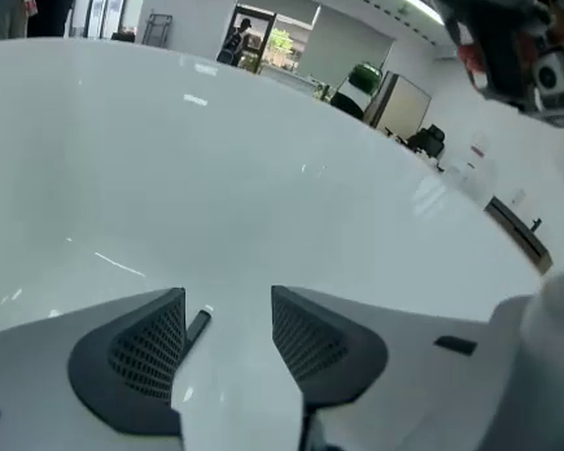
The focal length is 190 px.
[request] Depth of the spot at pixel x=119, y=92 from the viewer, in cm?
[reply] About 24.5 centimetres.
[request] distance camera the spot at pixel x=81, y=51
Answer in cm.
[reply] About 16.6 centimetres.
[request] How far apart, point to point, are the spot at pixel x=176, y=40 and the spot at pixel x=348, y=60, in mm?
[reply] About 3678 millimetres.
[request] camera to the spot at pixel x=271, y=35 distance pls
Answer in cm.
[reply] About 287.7 centimetres.
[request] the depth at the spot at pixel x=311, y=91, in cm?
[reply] About 279.2 centimetres.
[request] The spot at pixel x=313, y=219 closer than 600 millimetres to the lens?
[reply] Yes.
